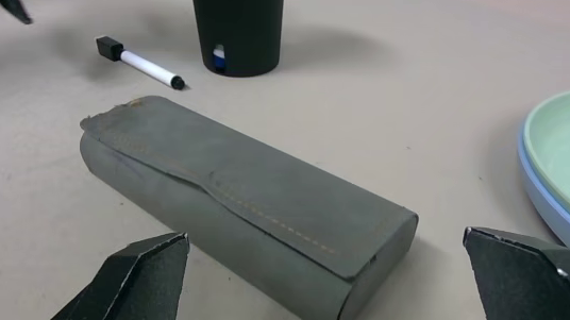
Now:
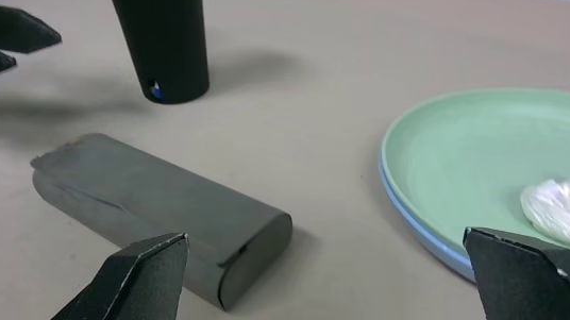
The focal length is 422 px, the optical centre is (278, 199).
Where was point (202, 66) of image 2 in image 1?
[278, 36]
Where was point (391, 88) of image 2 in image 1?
[493, 82]
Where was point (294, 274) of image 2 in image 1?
[416, 296]
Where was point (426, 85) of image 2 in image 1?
[534, 82]
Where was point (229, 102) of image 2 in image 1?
[304, 81]
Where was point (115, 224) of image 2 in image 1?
[186, 209]
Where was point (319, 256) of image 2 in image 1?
[445, 275]
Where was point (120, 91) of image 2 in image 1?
[177, 59]
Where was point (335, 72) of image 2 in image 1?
[423, 60]
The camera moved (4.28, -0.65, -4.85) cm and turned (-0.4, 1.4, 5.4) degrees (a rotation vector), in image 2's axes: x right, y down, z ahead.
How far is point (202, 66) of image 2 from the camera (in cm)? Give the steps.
Match in image 1: (278, 36)
Lens distortion: small
Corrected for the turn = (278, 36) rotated by (0.4, -1.4, -5.4) degrees = (252, 34)
Parallax in x = 252 - 202 = 50 px
Pixels from centre = 252 - 278 = -26 px
Depth = (focal length · move right - pixels from centre · move ahead) / parallax = (422 · 4.28 - (-26) · (-4.85)) / 50 = (1806.16 - 126.1) / 50 = 1680.06 / 50 = 33.6 cm
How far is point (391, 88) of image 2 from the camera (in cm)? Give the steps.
Match in image 1: (493, 82)
Lens distortion: small
Corrected for the turn = (493, 82) rotated by (0.4, -1.4, -5.4) degrees = (469, 61)
Parallax in x = 469 - 391 = 78 px
Pixels from centre = 469 - 278 = 191 px
Depth = (focal length · move right - pixels from centre · move ahead) / parallax = (422 · 4.28 - 191 · (-4.85)) / 78 = (1806.16 - (-926.35)) / 78 = 2732.51 / 78 = 35.0 cm
